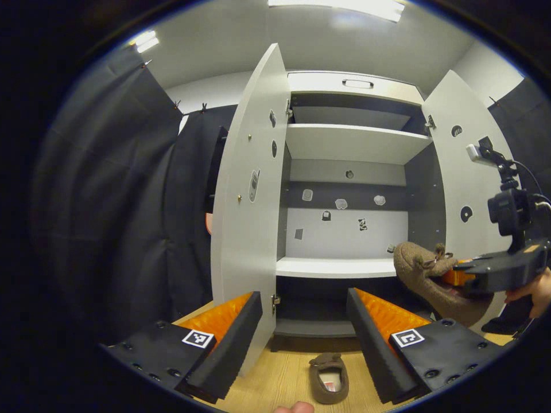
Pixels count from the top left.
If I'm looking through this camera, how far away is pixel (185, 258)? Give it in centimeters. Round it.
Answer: Approx. 95 cm.
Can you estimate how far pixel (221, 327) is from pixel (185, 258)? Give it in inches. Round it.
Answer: Approx. 41 in.
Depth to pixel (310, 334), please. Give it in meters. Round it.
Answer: Approx. 0.39 m.
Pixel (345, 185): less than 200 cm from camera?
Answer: Yes.
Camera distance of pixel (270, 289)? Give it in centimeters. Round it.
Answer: Approx. 39 cm.
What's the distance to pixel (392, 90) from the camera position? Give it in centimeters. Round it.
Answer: Approx. 45 cm.
